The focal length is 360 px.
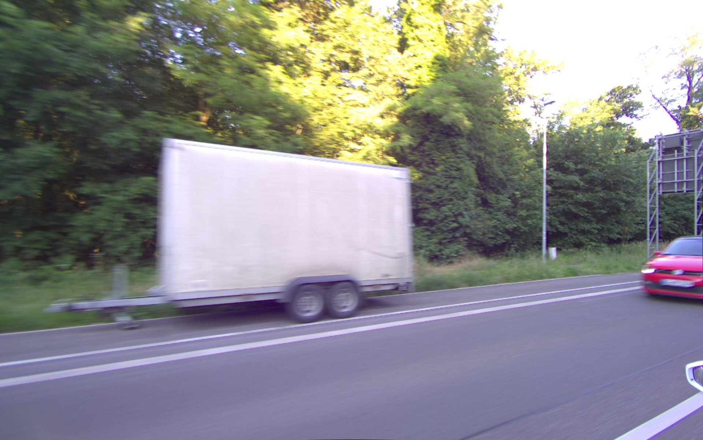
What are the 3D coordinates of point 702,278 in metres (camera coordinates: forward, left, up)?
(8.02, -7.75, -1.19)

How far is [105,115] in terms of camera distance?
33.0 feet

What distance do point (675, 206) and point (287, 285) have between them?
3691 cm

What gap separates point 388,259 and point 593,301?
450 cm

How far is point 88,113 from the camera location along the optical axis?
9958 mm

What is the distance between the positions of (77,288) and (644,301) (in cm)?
1342

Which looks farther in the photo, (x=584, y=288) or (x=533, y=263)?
(x=533, y=263)

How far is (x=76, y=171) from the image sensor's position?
11955 mm

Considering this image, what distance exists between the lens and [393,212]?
24.5 feet

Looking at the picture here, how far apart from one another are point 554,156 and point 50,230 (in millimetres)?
27729

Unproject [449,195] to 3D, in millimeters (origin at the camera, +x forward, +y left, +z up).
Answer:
(17008, -4487, 1211)

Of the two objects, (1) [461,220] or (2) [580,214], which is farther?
(2) [580,214]

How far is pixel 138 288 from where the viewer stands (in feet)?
33.4

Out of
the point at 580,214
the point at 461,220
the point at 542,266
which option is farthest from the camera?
the point at 580,214

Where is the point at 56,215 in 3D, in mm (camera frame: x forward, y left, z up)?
(11259, 9308, 214)

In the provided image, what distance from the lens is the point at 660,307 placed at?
712 centimetres

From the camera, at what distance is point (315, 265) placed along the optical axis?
645cm

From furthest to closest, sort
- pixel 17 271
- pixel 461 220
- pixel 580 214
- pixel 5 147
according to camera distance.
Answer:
1. pixel 580 214
2. pixel 461 220
3. pixel 5 147
4. pixel 17 271

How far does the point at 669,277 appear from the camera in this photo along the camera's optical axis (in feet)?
28.3

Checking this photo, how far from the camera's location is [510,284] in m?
10.6

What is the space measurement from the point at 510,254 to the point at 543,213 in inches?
114

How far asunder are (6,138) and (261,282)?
9624mm

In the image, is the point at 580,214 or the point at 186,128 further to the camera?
the point at 580,214
